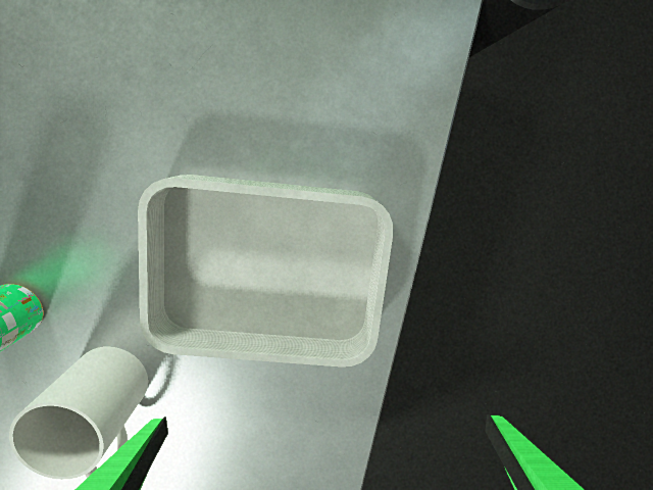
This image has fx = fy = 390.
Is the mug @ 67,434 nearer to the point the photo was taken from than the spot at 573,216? yes
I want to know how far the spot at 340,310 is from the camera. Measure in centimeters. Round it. roughly 39 centimeters
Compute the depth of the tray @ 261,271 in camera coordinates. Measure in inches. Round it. roughly 15 inches
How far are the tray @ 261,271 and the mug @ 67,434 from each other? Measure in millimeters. roughly 239 millimeters
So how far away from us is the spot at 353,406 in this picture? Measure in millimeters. roughly 424 millimeters
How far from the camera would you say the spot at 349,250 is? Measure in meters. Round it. roughly 0.38 meters
